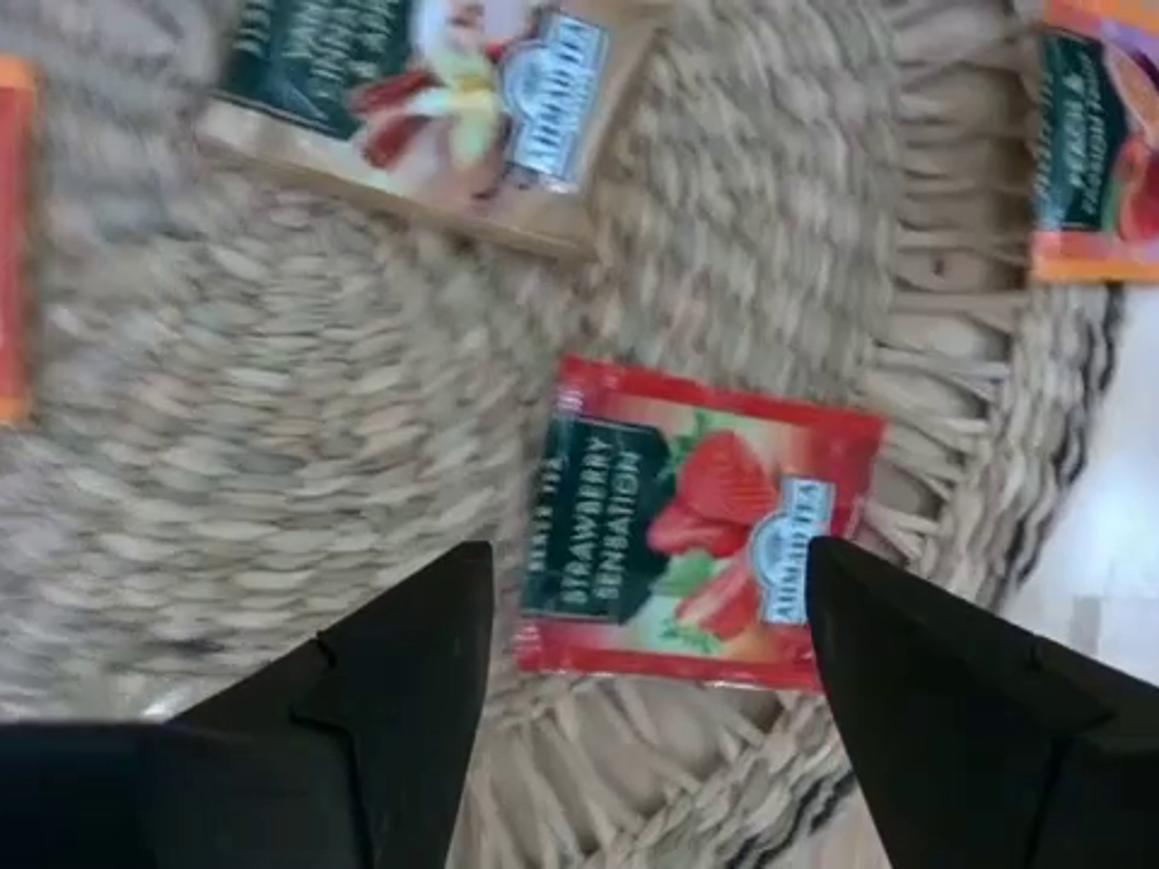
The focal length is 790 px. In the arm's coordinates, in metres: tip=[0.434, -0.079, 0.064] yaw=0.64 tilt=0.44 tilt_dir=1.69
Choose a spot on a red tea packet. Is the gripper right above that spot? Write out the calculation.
Red tea packet: at (689, 522)
Going straight down, the gripper lands at: (576, 541)
Error right in the image ≈ 0.024 m
Error up in the image ≈ 0.003 m
Image right, in the arm's axes = (cos(yaw), sin(yaw)) = (cos(0.64), sin(0.64)) = (0.802, 0.597)
Image up, in the arm's axes = (-sin(yaw), cos(yaw)) = (-0.597, 0.802)
Move = error right × image right + error up × image up = 0.024 × (0.802, 0.597) + 0.003 × (-0.597, 0.802) = (0.017, 0.017) m
New position = tip + move = (0.434, -0.079) + (0.017, 0.017) = (0.451, -0.062) m
Length of the move = √(0.017² + 0.017²) = 0.024 m
Lined up (within 0.02 m)? 0.024 ≥ 0.02, so no
